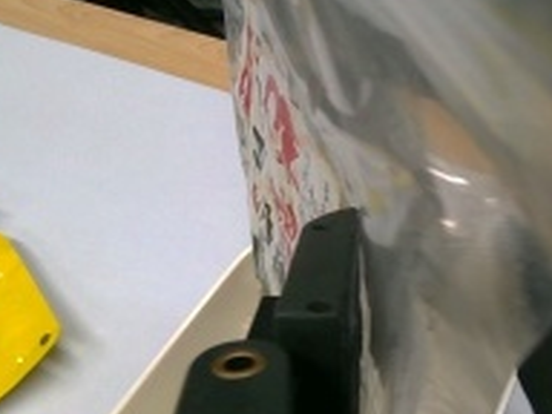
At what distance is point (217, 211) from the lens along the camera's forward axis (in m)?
0.402

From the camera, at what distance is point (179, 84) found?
49.1 centimetres

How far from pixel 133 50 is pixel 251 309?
1.054 ft

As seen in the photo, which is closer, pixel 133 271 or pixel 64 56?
pixel 133 271

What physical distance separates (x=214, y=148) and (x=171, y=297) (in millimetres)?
120

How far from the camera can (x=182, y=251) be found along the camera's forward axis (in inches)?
15.14

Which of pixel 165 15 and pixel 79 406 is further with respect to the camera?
pixel 165 15

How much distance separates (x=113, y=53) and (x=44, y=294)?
25.6 cm

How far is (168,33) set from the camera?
575 millimetres

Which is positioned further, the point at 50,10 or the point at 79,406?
the point at 50,10

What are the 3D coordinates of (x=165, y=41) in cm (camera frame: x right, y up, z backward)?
(-9.2, 14.3, -56.4)

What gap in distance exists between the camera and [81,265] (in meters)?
0.391

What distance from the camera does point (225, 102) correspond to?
18.47 inches

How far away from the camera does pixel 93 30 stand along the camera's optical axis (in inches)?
23.30

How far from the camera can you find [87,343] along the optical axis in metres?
0.354

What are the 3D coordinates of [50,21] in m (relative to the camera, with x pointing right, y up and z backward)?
(-0.201, 0.169, -0.612)

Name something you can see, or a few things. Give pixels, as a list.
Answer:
- bag [406,159]

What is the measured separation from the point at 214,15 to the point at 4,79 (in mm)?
1286
